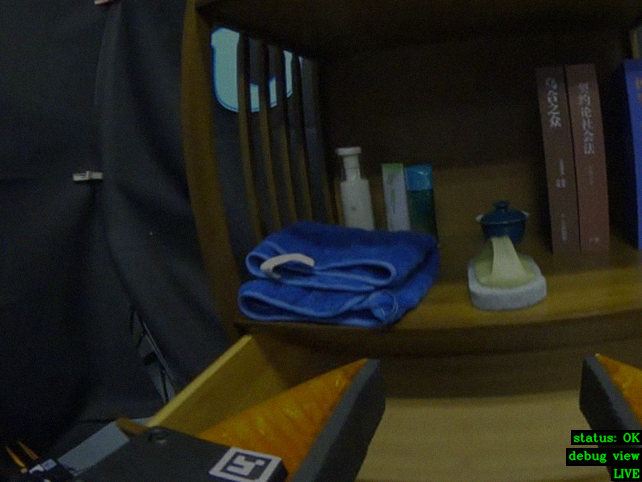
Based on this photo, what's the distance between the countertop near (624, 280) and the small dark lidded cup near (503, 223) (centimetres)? 20.6cm.
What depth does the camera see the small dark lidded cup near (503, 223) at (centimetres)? 50.5cm.
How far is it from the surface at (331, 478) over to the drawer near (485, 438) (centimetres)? 30.4cm.
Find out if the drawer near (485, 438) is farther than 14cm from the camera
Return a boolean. True
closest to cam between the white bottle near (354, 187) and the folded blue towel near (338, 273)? The folded blue towel.
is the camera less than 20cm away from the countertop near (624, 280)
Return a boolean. False
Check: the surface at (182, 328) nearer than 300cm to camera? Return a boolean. True
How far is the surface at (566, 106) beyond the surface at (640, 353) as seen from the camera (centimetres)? 5.4cm.
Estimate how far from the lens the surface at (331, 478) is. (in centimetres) 9.0cm.
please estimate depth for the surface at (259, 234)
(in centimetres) 49.9cm.
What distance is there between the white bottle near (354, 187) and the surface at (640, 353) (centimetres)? 44.8cm.
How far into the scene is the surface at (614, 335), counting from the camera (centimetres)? 38.4cm.
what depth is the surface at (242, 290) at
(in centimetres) 41.4cm.
